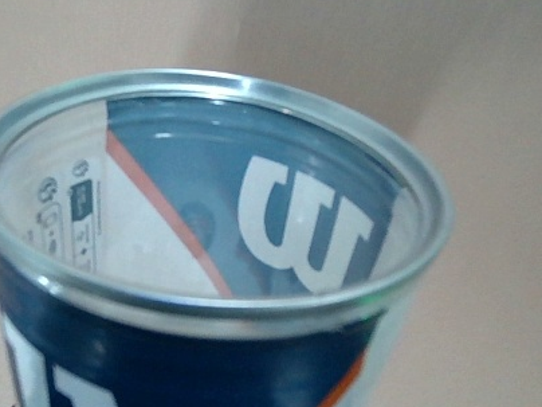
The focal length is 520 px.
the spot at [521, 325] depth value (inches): 11.2
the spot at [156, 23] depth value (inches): 9.3
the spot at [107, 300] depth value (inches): 3.1
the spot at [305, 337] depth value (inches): 3.4
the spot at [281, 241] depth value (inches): 6.5
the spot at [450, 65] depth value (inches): 9.6
